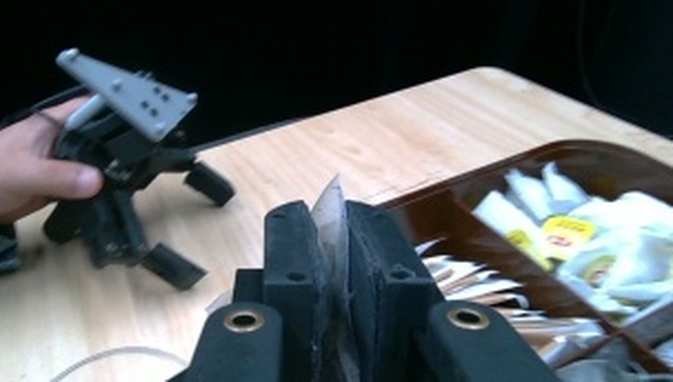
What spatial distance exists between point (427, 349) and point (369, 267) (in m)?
0.016

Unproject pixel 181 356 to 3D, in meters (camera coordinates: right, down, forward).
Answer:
(-0.094, 0.100, 0.281)

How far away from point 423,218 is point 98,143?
0.212 meters

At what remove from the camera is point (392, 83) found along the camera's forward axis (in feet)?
4.924

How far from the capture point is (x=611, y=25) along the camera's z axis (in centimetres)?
144.0

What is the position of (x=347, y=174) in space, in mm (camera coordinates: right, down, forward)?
(9, -15, 437)

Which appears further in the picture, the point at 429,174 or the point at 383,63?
the point at 383,63

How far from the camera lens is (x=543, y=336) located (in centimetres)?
23.4

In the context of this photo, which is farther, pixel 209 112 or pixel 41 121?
pixel 209 112

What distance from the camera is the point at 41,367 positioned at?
0.271 m

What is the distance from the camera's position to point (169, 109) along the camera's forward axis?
0.295 m

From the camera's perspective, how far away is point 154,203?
40.5 centimetres

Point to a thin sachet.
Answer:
[329, 216]

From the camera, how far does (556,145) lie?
0.357m

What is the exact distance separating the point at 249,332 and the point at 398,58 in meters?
1.469

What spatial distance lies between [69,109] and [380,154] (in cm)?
27.1

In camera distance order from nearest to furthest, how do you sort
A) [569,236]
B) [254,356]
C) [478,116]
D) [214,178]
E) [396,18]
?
[254,356], [569,236], [214,178], [478,116], [396,18]

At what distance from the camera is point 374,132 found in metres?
0.497
